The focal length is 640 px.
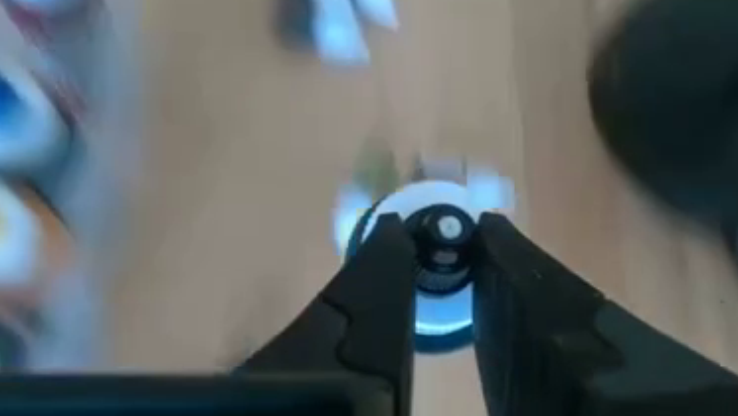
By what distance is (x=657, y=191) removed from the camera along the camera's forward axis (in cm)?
32.0

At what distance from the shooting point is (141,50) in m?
0.314

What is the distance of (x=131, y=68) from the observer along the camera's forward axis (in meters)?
0.310

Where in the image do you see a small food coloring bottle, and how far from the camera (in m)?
[434,268], 0.104 m

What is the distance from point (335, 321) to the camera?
0.071 metres

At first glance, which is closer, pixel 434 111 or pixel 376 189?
pixel 376 189

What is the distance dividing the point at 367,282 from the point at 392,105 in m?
0.252

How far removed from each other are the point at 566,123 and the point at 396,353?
29.6cm

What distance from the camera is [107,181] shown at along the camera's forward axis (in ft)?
0.955

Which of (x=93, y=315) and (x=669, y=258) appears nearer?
(x=93, y=315)

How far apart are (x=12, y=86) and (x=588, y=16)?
0.300 meters

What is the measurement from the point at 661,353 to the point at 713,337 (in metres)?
0.287

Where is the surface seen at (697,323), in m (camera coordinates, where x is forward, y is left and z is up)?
(0.314, -0.158, -0.055)

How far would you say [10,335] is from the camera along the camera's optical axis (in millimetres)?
199

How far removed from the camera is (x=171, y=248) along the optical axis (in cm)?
28.6

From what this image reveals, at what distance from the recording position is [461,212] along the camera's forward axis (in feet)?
0.353

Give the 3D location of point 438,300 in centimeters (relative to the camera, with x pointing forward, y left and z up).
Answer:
(10.7, -1.1, -1.5)

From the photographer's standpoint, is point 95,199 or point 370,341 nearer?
point 370,341
